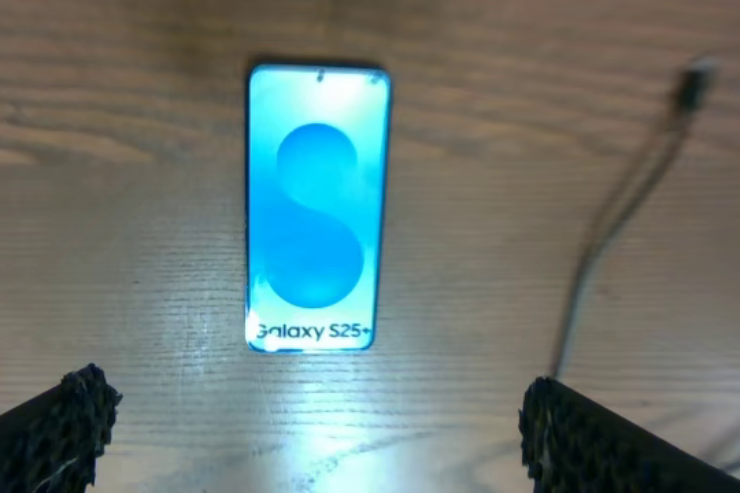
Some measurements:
Prompt: The distance from the gripper fingertips to the phone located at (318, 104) is what? Answer in centimeters. Tell me briefly.
Response: Looks like 17.1 cm.

